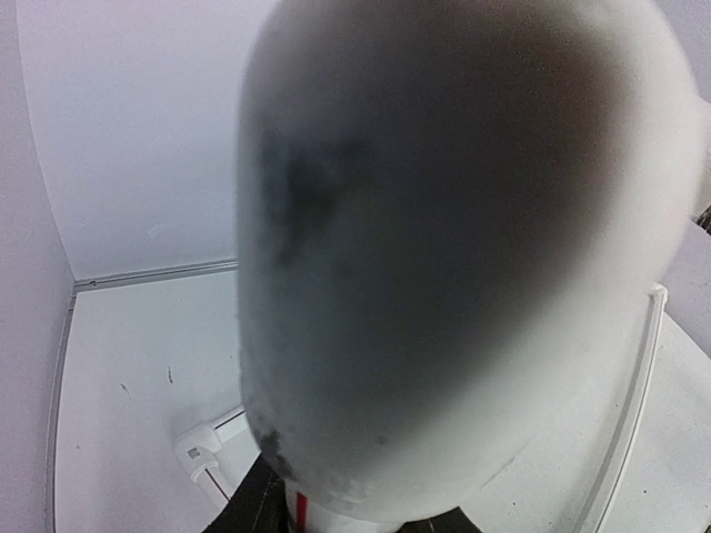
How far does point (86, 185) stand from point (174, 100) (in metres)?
0.183

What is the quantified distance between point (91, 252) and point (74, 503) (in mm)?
388

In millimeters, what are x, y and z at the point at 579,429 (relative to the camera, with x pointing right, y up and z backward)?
(315, -229, -410)

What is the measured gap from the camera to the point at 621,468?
35.7cm

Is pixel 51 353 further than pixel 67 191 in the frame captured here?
No

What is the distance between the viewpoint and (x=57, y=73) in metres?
0.347

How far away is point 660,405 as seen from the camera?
1.435ft

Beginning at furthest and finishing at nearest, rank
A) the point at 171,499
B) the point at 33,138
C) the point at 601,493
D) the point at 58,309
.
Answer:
the point at 58,309 > the point at 33,138 > the point at 601,493 > the point at 171,499

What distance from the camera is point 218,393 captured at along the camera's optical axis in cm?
41.2

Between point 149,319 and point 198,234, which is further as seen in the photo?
point 198,234

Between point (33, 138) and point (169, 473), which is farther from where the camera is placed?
point (33, 138)

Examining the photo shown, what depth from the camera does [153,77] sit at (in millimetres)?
410

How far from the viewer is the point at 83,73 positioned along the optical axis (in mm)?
365

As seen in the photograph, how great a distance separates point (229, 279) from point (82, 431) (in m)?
0.319

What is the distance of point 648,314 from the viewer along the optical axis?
0.620 meters

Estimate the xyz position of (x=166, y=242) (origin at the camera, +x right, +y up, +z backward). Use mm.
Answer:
(-291, 28, -566)

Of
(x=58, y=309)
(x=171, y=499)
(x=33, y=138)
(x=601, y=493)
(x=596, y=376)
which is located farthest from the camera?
(x=596, y=376)

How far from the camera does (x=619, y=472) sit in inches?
13.87

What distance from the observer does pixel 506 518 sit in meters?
0.318

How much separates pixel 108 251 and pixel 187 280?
145mm

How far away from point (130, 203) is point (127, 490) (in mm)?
395

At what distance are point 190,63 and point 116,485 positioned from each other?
0.507 meters

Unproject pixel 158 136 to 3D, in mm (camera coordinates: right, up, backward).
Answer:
(-259, 171, -461)
